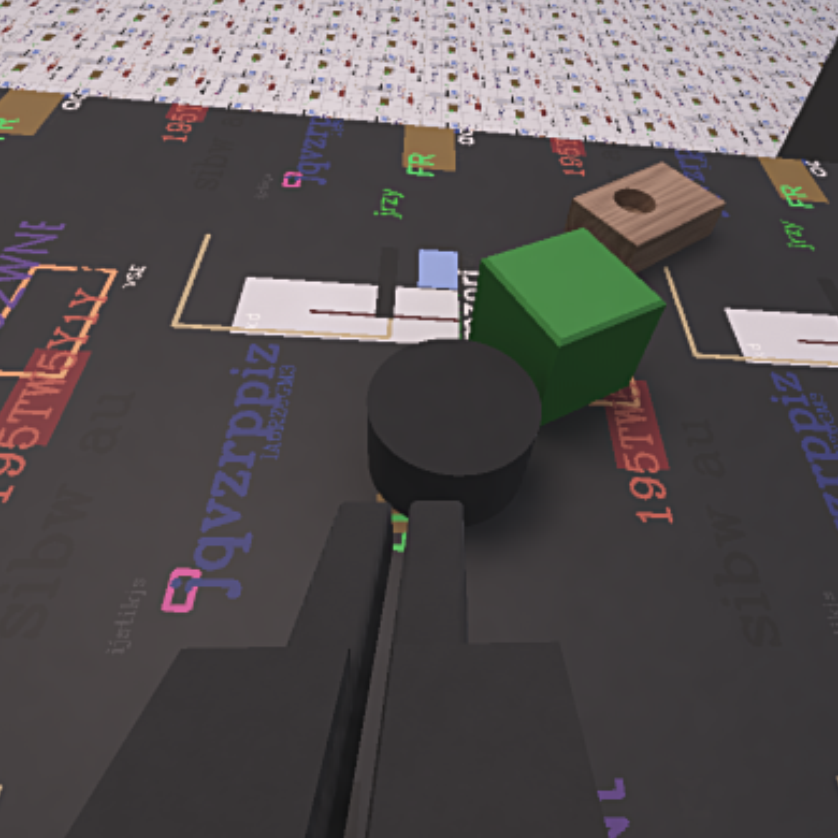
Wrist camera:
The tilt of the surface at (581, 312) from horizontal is 0°.
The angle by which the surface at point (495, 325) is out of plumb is 0°.
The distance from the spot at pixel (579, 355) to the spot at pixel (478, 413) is 4 cm.
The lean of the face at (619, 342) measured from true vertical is 0°.
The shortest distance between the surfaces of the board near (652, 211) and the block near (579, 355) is 4 cm.
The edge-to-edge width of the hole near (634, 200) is 2 cm.
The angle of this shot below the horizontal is 53°.
